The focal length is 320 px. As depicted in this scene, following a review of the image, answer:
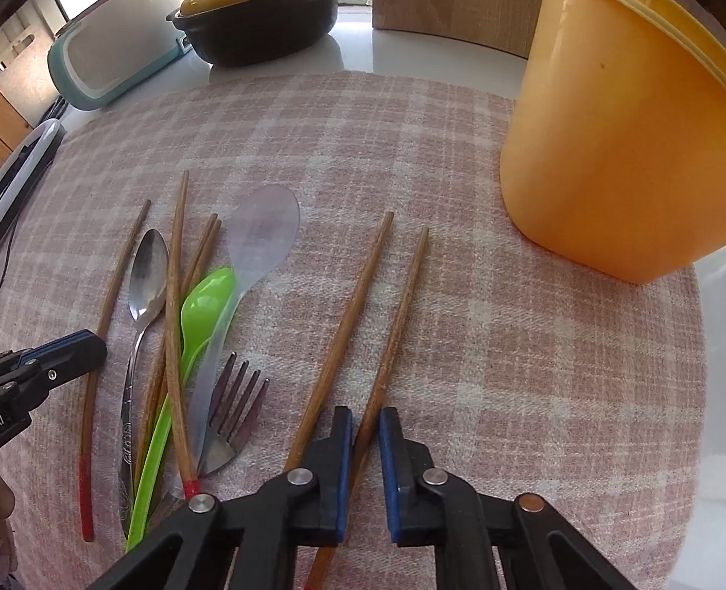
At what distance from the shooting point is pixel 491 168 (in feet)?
0.558

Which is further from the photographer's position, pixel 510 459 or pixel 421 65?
pixel 421 65

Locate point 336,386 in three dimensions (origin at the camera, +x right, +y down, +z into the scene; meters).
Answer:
(-0.011, 0.038, 0.127)

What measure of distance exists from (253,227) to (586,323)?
7.09 inches

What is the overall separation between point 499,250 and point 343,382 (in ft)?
0.327

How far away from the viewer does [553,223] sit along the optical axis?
5.04 inches

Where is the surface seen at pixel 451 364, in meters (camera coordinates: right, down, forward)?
(0.038, 0.029, 0.130)

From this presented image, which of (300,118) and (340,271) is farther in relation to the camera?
(300,118)

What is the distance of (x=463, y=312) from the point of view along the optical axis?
0.138m

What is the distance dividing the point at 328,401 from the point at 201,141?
7.75 inches

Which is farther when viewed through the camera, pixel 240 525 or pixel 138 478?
pixel 138 478

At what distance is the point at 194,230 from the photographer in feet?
0.519

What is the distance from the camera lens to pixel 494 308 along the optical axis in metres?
0.139

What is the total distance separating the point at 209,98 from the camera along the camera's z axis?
0.688ft

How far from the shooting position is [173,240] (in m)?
0.147

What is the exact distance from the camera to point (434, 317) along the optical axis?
137 millimetres

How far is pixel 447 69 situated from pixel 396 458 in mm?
290
